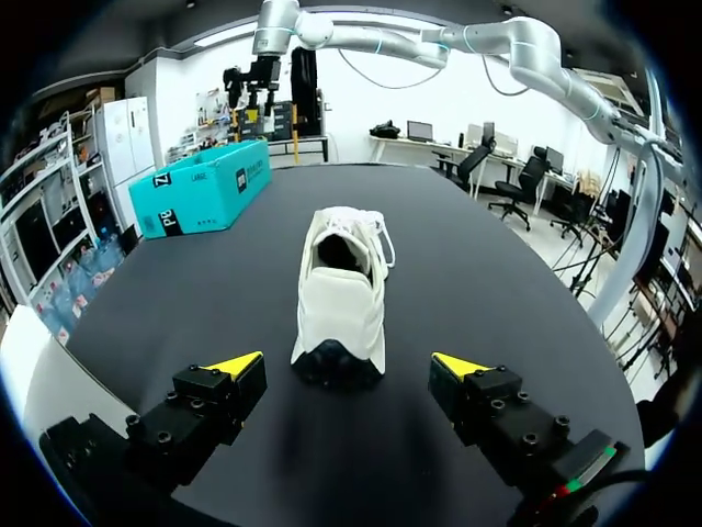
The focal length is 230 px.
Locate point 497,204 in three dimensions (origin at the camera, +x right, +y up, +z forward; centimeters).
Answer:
(204.2, 88.5, 262.1)

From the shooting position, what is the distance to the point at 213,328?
9.63 inches

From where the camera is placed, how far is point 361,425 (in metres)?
0.167

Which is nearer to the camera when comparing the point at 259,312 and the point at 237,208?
the point at 259,312

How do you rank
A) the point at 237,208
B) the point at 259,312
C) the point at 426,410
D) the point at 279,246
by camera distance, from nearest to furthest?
1. the point at 426,410
2. the point at 259,312
3. the point at 279,246
4. the point at 237,208

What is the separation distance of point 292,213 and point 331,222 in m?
0.328

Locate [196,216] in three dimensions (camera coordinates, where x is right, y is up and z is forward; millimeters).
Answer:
(-333, 115, 421)

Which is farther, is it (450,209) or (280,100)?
(280,100)

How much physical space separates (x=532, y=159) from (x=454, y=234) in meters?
3.148

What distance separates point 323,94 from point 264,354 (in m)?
3.123

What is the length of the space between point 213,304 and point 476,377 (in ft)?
1.022

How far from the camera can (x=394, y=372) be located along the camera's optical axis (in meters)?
0.210

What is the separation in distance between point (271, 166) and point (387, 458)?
3446mm

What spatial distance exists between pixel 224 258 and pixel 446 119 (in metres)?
3.458

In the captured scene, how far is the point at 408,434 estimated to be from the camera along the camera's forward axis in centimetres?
15.8

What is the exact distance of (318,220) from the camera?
22.1 cm

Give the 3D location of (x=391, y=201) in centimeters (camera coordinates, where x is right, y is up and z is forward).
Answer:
(11.0, 17.6, 57.7)

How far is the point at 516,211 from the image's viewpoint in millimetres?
2401

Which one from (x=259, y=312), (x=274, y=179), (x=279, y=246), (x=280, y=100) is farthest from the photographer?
(x=280, y=100)

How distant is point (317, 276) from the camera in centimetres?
14.8

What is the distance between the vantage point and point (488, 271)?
0.344 metres

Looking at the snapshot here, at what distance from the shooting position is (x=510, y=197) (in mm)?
2275

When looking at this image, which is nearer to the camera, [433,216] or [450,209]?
[433,216]
